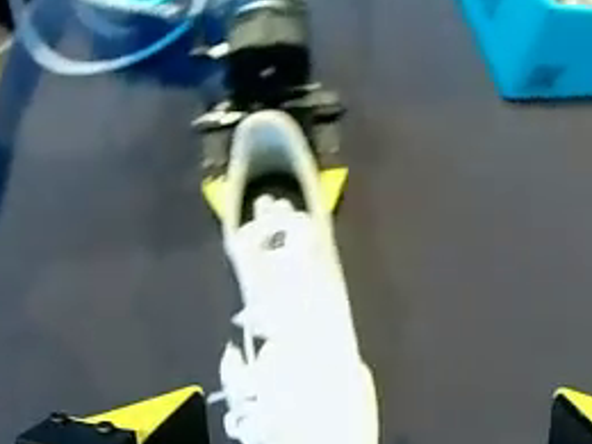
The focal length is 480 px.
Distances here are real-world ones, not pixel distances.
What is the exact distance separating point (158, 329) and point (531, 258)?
13.47 inches

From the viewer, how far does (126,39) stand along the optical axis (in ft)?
1.864

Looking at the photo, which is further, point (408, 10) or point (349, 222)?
point (408, 10)

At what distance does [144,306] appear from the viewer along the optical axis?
1.340ft

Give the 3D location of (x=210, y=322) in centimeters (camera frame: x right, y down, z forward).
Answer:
(-7.4, 8.4, 39.9)

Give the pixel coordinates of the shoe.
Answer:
[292,324]

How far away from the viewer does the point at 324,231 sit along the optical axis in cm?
34.5

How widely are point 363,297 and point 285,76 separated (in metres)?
0.196

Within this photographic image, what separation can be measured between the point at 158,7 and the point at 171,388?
13.98 inches

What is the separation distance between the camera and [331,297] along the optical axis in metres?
0.319

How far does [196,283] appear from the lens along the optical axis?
41.5 centimetres

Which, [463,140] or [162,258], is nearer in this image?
[162,258]

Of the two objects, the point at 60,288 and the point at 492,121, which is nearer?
the point at 60,288

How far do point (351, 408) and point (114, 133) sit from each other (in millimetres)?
378

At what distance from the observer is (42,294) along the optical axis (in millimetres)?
419

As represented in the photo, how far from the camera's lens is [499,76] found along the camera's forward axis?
0.488 metres

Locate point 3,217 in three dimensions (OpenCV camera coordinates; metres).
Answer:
(-0.327, -0.005, 0.461)

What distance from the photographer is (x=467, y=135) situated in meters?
0.468
